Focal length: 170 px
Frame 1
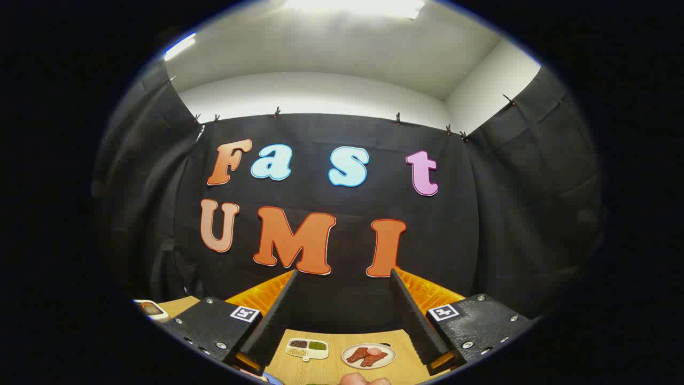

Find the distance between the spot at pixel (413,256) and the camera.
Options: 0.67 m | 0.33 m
0.67 m
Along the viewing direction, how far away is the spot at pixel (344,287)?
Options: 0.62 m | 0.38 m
0.62 m
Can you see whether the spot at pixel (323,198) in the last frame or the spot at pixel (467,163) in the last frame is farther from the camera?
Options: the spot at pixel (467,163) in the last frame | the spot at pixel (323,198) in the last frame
the spot at pixel (467,163) in the last frame
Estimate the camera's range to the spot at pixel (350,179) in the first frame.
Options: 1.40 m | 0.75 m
0.75 m
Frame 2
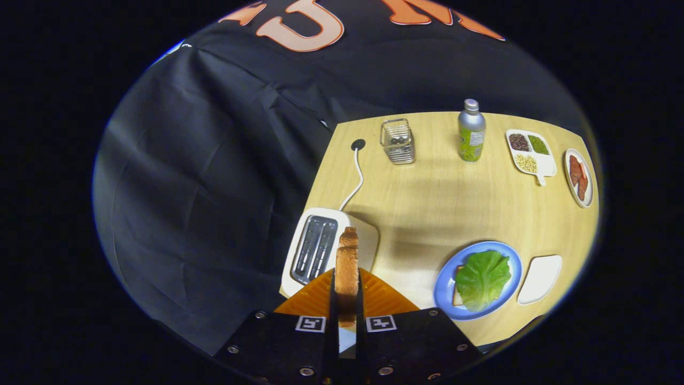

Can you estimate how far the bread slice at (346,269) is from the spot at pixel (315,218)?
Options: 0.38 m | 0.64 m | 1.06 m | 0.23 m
0.23 m
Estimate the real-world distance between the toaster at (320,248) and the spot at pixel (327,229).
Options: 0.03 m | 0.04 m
0.04 m
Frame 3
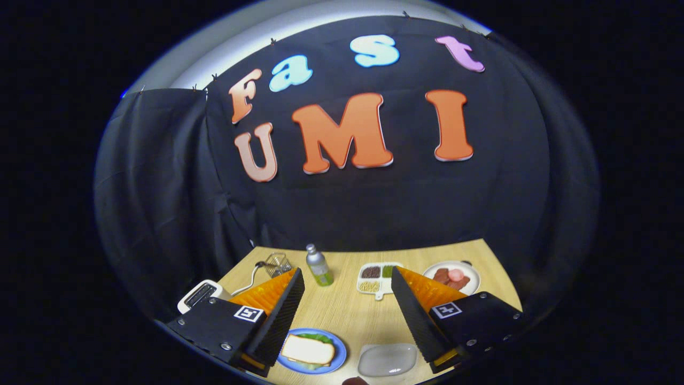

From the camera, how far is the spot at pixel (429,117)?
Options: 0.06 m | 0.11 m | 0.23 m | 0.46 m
0.46 m
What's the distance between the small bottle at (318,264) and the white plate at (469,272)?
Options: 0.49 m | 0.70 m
0.49 m
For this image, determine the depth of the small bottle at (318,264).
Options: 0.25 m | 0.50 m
0.50 m
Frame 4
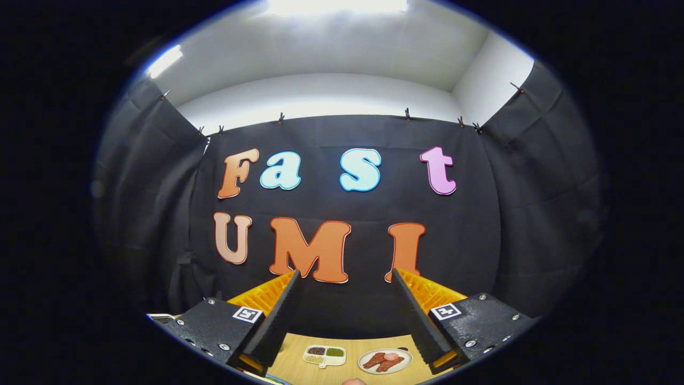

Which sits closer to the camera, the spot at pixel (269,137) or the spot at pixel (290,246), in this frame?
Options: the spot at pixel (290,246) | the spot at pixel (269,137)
the spot at pixel (290,246)
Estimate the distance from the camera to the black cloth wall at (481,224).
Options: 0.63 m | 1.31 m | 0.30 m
0.63 m
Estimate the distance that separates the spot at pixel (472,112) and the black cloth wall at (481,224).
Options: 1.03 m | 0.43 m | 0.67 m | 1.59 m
1.59 m
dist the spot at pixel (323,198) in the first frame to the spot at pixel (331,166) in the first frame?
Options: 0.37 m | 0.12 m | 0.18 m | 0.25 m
0.18 m
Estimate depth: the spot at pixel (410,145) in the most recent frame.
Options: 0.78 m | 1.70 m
0.78 m
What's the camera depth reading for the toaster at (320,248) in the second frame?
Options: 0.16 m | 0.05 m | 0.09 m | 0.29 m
0.29 m
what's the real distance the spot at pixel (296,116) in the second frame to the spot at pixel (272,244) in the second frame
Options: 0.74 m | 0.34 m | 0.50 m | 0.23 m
0.74 m
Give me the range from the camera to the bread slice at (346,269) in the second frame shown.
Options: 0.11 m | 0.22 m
0.11 m
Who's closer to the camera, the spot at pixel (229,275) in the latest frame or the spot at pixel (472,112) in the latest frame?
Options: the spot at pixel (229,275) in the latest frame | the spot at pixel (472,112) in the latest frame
the spot at pixel (229,275) in the latest frame
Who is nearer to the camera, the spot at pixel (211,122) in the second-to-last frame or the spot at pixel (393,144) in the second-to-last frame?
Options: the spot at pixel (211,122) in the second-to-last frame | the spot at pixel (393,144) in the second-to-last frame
the spot at pixel (393,144) in the second-to-last frame
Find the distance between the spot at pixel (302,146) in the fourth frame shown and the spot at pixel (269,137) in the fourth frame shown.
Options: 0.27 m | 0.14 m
0.27 m
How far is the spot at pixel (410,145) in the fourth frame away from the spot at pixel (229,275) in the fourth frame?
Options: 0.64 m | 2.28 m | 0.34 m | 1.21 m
1.21 m
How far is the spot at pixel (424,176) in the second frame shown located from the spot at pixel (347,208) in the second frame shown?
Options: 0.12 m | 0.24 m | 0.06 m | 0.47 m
0.24 m
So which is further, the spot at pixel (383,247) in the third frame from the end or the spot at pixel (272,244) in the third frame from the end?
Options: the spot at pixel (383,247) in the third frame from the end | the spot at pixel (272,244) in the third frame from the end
the spot at pixel (272,244) in the third frame from the end
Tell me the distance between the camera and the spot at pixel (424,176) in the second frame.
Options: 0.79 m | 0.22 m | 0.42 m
0.42 m
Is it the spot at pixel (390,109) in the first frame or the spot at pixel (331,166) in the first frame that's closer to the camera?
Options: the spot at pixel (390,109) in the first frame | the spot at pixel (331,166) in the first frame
the spot at pixel (331,166) in the first frame
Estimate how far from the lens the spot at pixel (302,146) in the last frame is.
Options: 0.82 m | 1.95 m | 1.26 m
0.82 m
